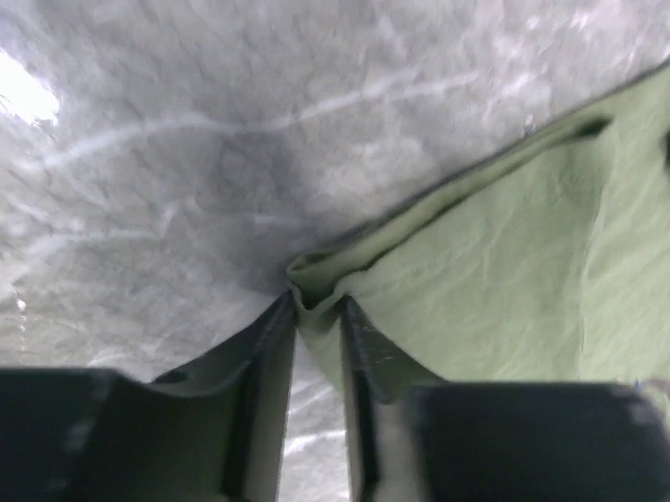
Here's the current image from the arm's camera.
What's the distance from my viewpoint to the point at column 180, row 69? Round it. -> 10cm
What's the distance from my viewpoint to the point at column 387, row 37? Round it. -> 12cm
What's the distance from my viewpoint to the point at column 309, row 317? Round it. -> 16cm
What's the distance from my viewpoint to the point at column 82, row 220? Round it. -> 11cm
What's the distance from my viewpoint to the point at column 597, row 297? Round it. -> 23cm
